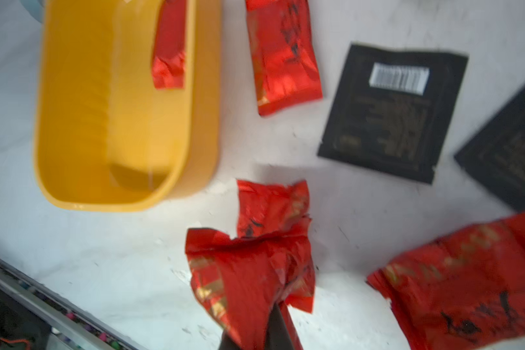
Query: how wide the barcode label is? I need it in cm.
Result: 1.8cm
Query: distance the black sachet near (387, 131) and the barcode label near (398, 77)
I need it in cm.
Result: 3.8cm
